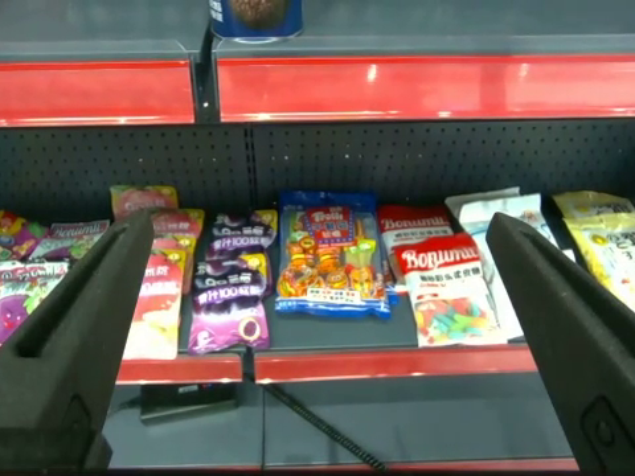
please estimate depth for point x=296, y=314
61.1 cm
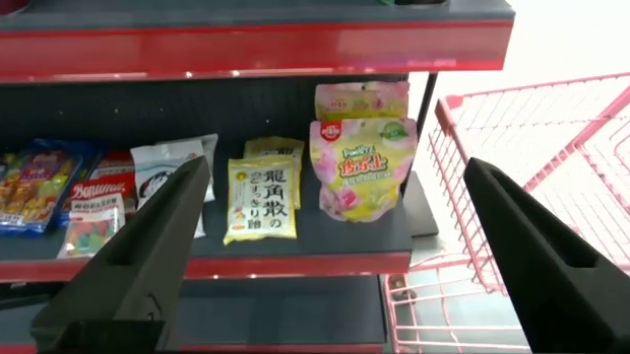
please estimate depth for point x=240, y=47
26.1 cm
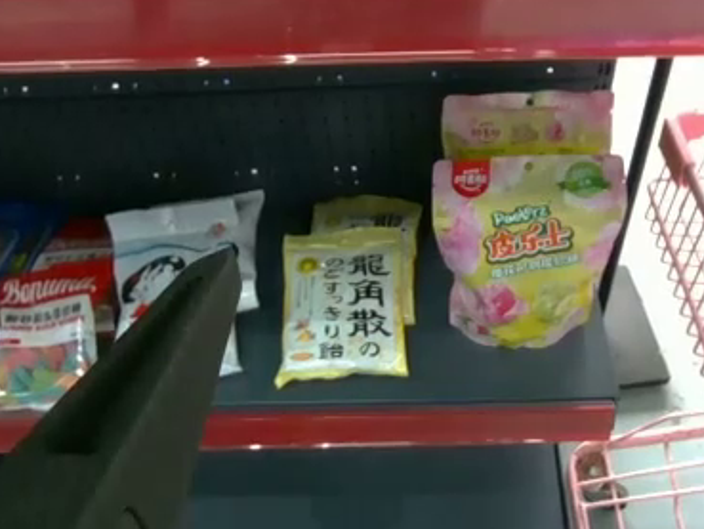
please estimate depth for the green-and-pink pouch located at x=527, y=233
54.4 cm
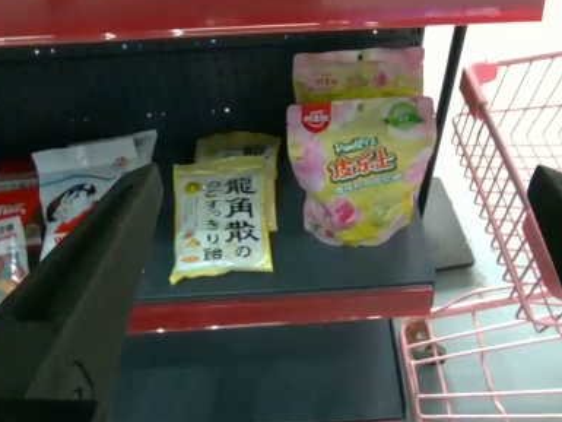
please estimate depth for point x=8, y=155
78.1 cm
